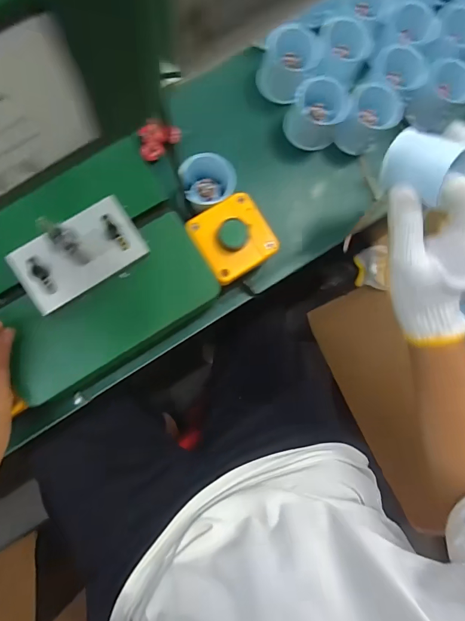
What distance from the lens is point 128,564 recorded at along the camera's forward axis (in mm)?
468

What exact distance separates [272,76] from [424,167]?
0.20 metres

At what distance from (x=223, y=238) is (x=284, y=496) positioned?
0.29 m

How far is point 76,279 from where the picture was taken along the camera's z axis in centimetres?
31.9

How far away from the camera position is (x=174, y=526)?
1.533ft

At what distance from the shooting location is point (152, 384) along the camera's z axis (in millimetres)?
838

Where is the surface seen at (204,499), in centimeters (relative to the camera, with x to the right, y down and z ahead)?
(-3.5, 24.0, 48.0)

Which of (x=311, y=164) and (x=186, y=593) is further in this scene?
(x=311, y=164)

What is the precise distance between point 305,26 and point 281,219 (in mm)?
200

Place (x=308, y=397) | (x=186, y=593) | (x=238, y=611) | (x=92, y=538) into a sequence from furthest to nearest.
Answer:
(x=308, y=397), (x=92, y=538), (x=186, y=593), (x=238, y=611)

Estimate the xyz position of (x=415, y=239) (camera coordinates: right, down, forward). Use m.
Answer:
(0.152, -0.059, 0.312)

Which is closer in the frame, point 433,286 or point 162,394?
point 433,286

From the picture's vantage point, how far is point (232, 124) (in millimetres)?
422

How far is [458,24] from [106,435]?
2.203ft

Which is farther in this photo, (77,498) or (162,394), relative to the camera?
(162,394)

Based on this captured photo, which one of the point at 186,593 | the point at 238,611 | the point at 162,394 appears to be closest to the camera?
the point at 238,611

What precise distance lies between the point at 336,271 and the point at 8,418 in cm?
100.4

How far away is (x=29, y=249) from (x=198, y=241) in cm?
14.2

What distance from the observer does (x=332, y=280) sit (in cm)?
116.0

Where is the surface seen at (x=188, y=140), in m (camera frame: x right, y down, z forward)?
(-0.048, -0.185, 0.412)

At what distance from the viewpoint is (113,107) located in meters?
0.09

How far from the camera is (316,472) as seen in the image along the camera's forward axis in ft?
1.60

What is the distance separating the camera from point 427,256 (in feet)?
1.04
